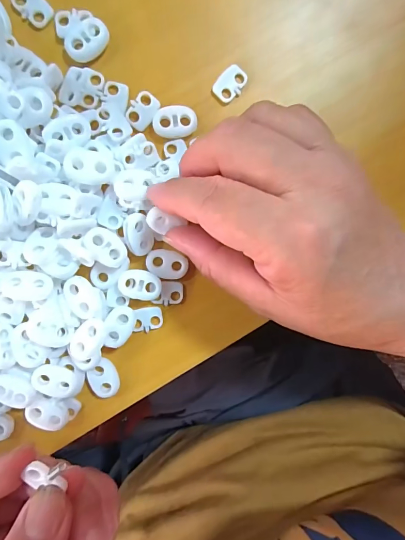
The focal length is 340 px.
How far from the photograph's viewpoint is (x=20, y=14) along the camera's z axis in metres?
0.163

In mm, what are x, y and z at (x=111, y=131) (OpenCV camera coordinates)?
(-45, -68, 169)

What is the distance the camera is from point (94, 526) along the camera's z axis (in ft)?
0.482

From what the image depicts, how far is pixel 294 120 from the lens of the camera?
13.6 cm

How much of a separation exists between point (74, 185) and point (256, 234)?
94 millimetres

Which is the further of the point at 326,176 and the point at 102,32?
the point at 102,32

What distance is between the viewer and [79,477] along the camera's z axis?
5.75 inches

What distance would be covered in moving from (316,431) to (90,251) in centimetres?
19.9

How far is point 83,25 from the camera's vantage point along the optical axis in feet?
0.533

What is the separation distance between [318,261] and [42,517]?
0.466ft

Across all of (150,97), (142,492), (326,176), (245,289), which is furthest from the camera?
(142,492)

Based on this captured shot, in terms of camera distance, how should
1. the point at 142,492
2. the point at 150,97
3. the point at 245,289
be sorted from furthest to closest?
the point at 142,492 → the point at 150,97 → the point at 245,289

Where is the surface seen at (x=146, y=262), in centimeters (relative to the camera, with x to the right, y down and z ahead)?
(-2.9, -0.4, 18.0)

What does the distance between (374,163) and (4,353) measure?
0.222m

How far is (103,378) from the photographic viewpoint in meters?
0.184

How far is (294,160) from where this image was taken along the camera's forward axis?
12.7 cm

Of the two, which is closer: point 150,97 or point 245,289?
point 245,289

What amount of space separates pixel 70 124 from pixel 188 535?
0.252 meters

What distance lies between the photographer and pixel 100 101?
0.561ft

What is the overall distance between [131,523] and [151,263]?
0.202 meters

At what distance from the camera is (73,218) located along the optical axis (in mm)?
161

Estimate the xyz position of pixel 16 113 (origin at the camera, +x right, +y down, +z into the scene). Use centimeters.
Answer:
(-8.1, -6.8, 15.1)

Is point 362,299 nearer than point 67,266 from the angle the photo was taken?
Yes
